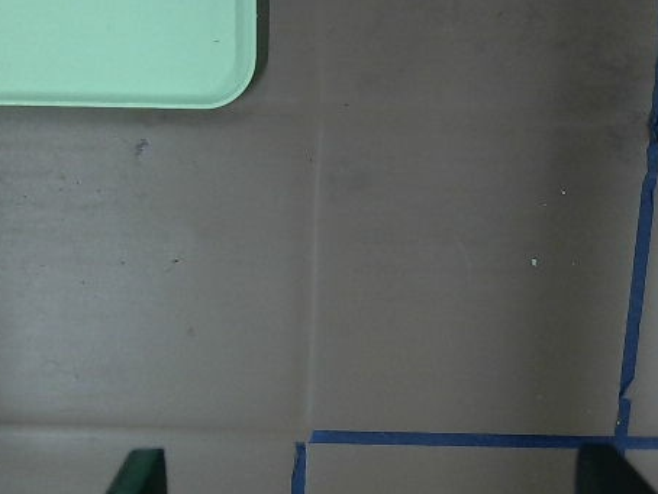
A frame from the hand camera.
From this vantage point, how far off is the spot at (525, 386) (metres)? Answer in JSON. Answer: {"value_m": 0.502}
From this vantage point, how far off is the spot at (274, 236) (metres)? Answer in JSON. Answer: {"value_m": 0.473}
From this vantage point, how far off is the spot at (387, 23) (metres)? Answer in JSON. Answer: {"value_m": 0.445}
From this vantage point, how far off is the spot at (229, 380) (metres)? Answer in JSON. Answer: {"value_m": 0.493}
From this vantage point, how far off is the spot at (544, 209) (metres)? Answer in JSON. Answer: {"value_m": 0.475}
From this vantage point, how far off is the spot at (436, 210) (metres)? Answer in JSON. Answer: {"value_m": 0.473}
